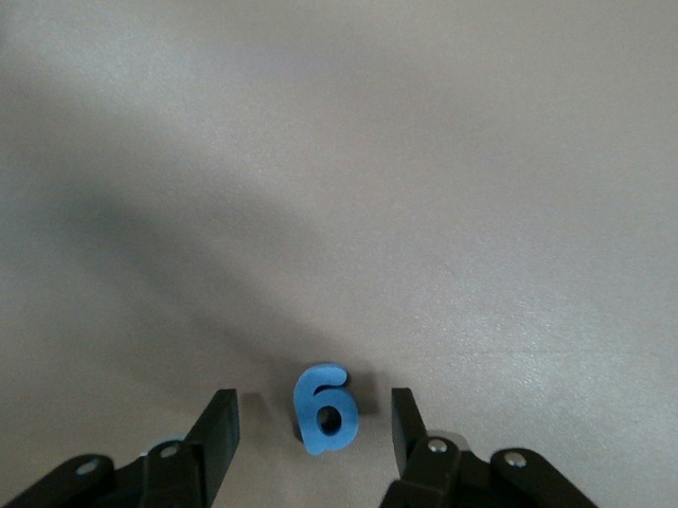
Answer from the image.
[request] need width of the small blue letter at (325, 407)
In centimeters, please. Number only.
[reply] 2.4
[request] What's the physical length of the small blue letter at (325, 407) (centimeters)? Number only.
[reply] 3.3
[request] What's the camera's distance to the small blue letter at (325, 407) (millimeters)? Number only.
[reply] 168
